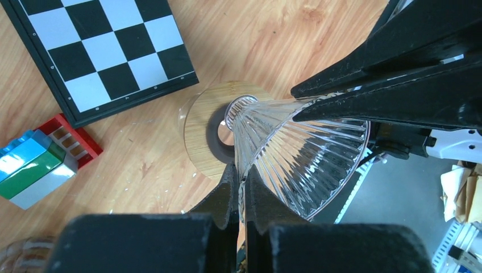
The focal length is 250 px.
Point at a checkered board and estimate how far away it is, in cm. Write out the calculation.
Pixel: (106, 48)
Edges: (37, 64), (172, 14)
Span in pixels = √((172 − 37)² + (64 − 14)²) = 144 px
Actual span ≈ 15.6 cm
Depth = focal length × actual span ÷ span in pixels = 250 × 15.6 ÷ 144 = 27.1 cm
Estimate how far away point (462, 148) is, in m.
0.294
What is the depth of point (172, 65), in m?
0.308
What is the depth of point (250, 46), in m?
0.376
